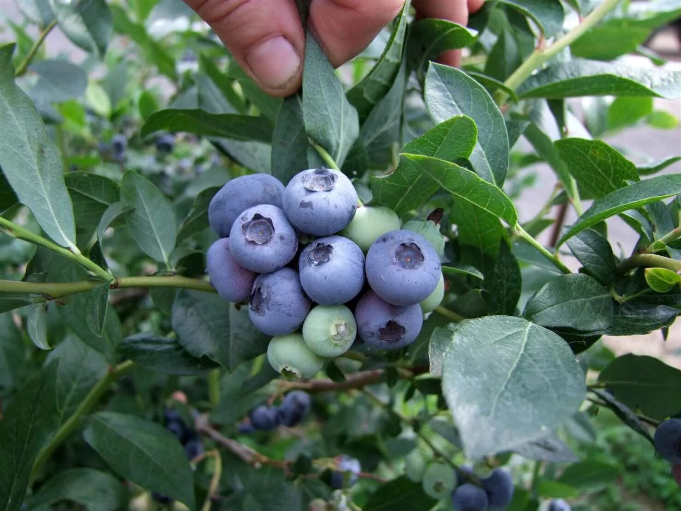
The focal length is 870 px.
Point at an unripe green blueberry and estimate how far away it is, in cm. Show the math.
Location: (293, 357)
Edge pixels: (269, 344), (320, 370)
Apparent span = sqrt((320 - 269)^2 + (370 - 344)^2) = 57 px
True span: about 1.2 cm
Depth = focal length * true span / apparent span = 870 * 1.2 / 57 = 18.3 cm
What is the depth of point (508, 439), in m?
0.144
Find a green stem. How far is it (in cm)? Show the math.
Location: (80, 413)
Edge pixels: (31, 475), (127, 360)
Apparent span = sqrt((127 - 31)^2 + (475 - 360)^2) = 150 px
True span: about 4.5 cm
Depth = focal length * true span / apparent span = 870 * 4.5 / 150 = 26.1 cm
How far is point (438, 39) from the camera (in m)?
0.219
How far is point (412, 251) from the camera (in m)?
0.172
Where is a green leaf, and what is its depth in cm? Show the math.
Location: (509, 383)
Edge pixels: (447, 400), (578, 363)
Apparent span = sqrt((578 - 447)^2 + (400 - 363)^2) = 136 px
True span: about 2.4 cm
Depth = focal length * true span / apparent span = 870 * 2.4 / 136 = 15.4 cm
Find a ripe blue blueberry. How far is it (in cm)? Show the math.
Location: (320, 201)
Edge pixels: (283, 200), (356, 202)
Apparent span = sqrt((356 - 283)^2 + (202 - 200)^2) = 73 px
True span: about 1.5 cm
Depth = focal length * true span / apparent span = 870 * 1.5 / 73 = 17.9 cm
